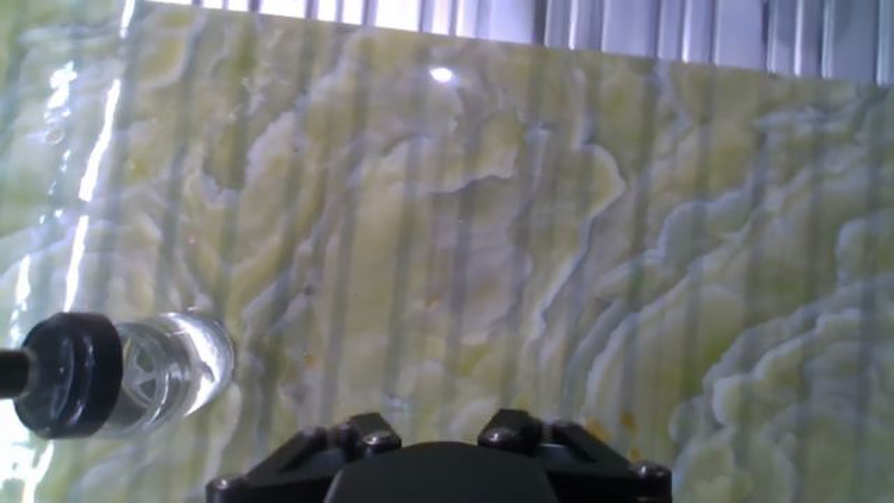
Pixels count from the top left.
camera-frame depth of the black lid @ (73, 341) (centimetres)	30.8
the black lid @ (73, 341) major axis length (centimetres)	5.9
